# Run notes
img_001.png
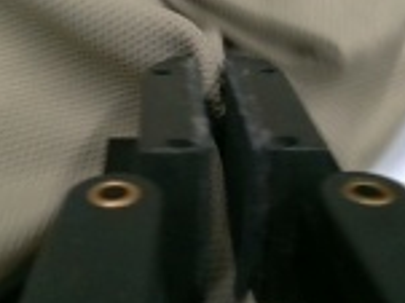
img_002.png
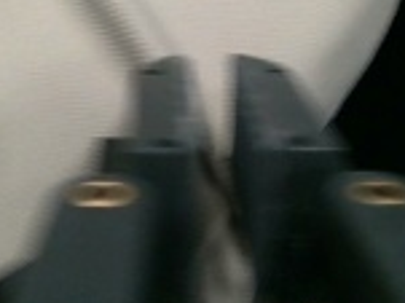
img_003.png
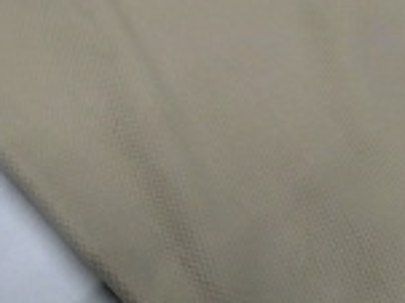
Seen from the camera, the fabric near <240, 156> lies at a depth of 6.0 inches.
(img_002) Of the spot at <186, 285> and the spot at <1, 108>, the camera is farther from the spot at <1, 108>.
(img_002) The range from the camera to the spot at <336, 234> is 2.9 inches.
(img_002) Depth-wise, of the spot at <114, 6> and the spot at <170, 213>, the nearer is the spot at <170, 213>.
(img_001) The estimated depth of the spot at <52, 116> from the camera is 4.8 inches.
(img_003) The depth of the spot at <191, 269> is 5.2 inches.
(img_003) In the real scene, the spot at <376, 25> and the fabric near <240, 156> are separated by 2.9 inches, point to point.
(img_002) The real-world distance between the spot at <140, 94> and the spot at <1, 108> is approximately 1.2 inches.
